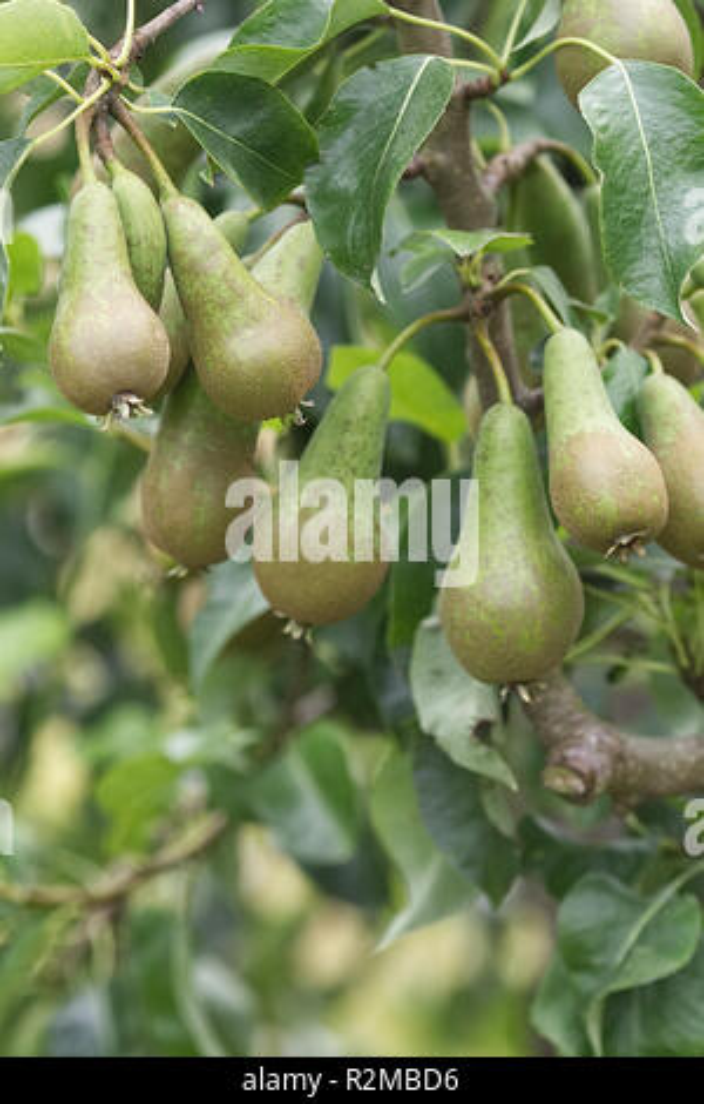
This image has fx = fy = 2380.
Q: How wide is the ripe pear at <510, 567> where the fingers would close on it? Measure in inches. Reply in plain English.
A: I'd put it at 2 inches.
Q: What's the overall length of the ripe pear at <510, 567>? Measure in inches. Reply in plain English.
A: I make the ripe pear at <510, 567> about 5 inches.
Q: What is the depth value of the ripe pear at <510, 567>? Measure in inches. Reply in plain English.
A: Somewhere near 39 inches.
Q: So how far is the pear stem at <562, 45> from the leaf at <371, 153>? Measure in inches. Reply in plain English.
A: My estimate is 4 inches.
